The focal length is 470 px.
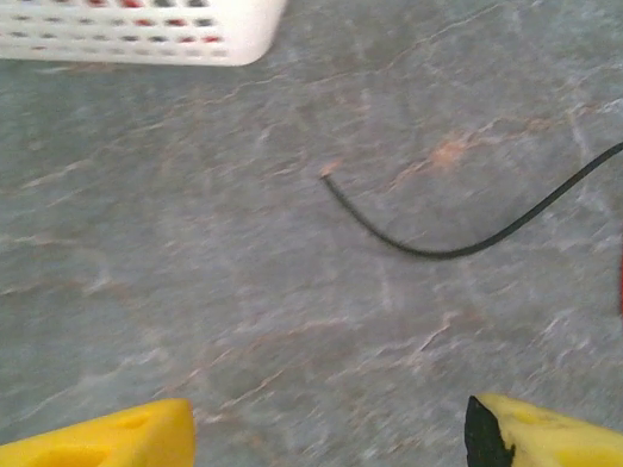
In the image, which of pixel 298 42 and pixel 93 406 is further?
pixel 298 42

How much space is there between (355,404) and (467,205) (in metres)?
0.10

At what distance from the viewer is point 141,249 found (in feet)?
0.64

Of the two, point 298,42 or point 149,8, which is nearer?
point 149,8

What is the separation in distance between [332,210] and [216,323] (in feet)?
0.22

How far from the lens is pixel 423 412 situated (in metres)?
0.18

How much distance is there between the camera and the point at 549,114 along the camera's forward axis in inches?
8.38

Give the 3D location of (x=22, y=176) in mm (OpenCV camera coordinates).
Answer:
(-123, -24, 201)

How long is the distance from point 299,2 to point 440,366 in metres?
0.18

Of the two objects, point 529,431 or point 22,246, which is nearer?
point 529,431

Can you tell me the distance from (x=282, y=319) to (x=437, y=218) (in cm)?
7.8

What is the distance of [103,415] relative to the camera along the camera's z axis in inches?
6.96

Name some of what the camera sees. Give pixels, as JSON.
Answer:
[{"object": "black wire", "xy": [446, 254]}]

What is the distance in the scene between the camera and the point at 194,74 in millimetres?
215

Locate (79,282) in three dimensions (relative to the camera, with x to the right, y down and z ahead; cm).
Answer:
(-9.4, 2.0, 19.0)

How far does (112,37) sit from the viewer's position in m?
0.19

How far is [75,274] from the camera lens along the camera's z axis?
190mm

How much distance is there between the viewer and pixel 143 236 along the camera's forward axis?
0.20 metres
